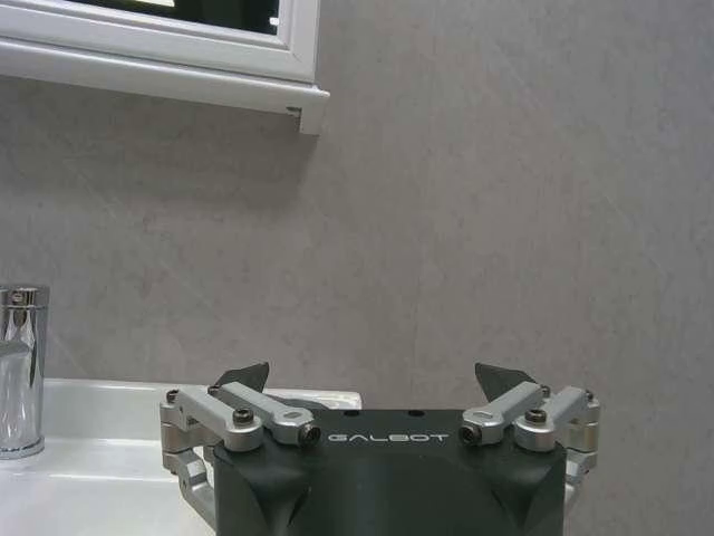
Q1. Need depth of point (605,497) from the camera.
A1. 686mm

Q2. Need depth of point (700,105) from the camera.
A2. 717mm

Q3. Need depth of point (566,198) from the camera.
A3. 682mm

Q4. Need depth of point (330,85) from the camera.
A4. 630mm

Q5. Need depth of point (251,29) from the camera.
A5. 521mm

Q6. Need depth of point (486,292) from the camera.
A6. 664mm

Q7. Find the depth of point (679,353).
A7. 705mm

